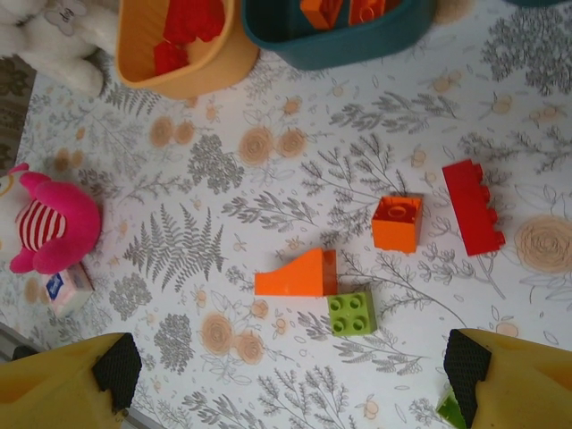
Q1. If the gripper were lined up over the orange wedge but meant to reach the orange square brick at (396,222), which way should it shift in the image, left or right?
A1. Right.

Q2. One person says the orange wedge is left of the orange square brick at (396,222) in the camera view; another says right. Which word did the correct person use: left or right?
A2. Left.

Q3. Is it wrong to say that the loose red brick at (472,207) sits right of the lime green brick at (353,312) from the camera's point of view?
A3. No.

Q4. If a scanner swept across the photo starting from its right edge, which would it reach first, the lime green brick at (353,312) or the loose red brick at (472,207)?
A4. The loose red brick.

